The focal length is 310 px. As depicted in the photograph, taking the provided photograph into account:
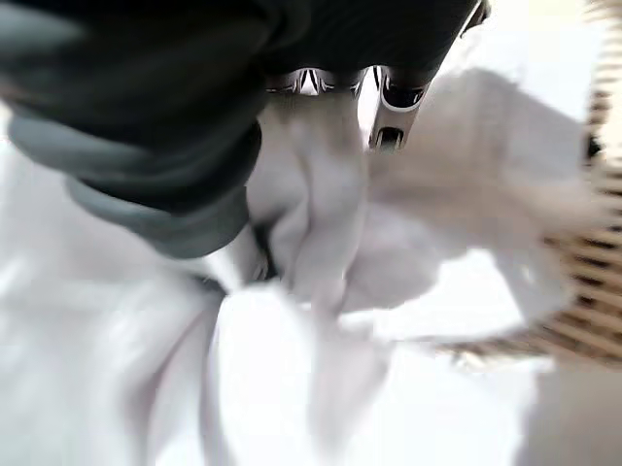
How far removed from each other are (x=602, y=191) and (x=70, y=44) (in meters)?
0.176

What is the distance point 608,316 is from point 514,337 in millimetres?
34

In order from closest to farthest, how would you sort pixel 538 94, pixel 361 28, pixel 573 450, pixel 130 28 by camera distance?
1. pixel 130 28
2. pixel 361 28
3. pixel 573 450
4. pixel 538 94

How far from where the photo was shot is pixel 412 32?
63 mm

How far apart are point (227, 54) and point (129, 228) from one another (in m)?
0.041

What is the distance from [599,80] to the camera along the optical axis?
0.462ft

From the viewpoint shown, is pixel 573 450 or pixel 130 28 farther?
pixel 573 450

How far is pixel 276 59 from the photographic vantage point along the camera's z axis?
66 millimetres

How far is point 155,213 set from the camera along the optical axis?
6.5cm

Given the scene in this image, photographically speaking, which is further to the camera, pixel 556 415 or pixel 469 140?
pixel 469 140

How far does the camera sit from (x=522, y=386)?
11.4 centimetres

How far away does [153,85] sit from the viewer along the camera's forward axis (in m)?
0.045

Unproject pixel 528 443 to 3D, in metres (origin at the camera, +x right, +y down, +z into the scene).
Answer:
(0.082, 0.070, 0.108)

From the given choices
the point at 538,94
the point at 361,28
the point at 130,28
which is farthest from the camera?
the point at 538,94

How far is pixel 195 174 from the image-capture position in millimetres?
61

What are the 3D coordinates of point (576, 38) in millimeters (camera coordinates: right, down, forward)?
(143, -107, 153)

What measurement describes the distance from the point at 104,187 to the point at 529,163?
0.170 metres

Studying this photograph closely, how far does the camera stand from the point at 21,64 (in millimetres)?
38

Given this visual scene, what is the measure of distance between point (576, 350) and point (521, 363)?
2.1 centimetres

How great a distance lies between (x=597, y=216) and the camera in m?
0.123

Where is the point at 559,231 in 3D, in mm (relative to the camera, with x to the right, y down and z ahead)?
(111, -7, 130)

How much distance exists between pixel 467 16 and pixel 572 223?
0.354 ft

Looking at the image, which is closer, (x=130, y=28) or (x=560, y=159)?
(x=130, y=28)
